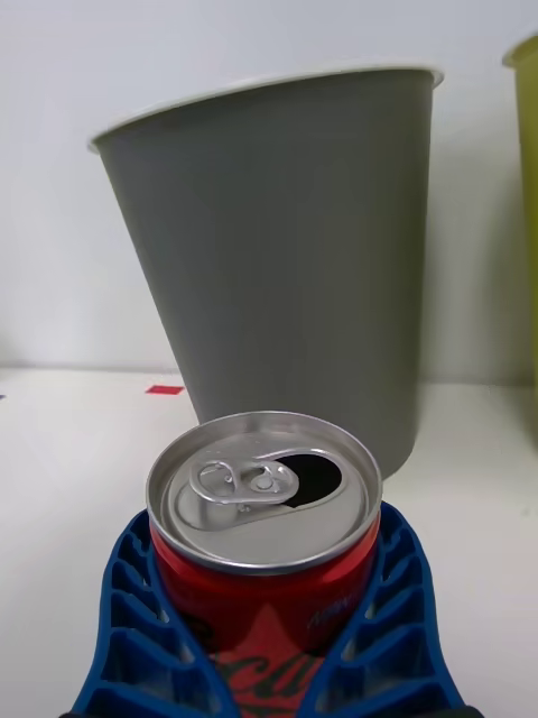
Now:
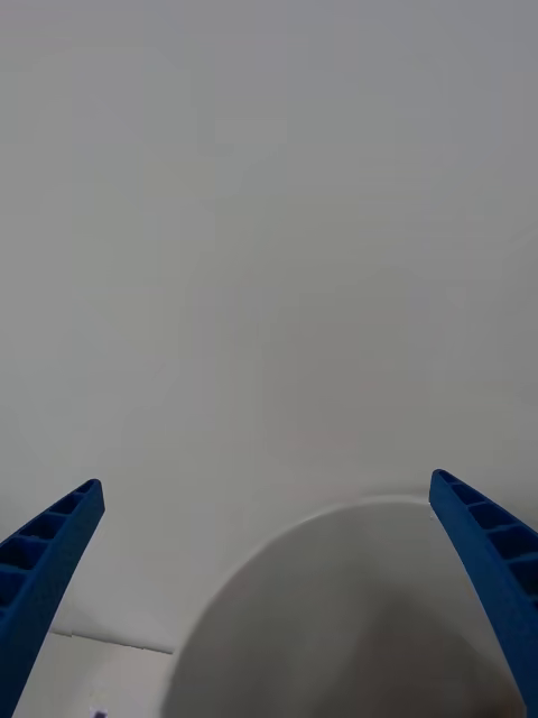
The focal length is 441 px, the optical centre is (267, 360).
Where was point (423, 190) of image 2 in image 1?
out of view
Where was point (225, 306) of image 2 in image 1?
out of view
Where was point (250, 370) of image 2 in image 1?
out of view
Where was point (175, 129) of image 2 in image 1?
out of view
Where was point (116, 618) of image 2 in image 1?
[35, 328]
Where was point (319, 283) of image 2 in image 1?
out of view
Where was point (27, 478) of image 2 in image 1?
out of view
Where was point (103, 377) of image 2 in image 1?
out of view
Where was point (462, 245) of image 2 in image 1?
out of view
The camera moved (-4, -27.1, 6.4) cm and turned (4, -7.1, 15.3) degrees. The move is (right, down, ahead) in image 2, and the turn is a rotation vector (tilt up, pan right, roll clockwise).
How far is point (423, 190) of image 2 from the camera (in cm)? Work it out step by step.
Same point in image 1: out of view, so can't triangulate
Estimated depth ≈ 20.4 cm
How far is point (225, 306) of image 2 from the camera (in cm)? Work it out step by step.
Same point in image 1: out of view, so can't triangulate
Estimated depth ≈ 27.5 cm
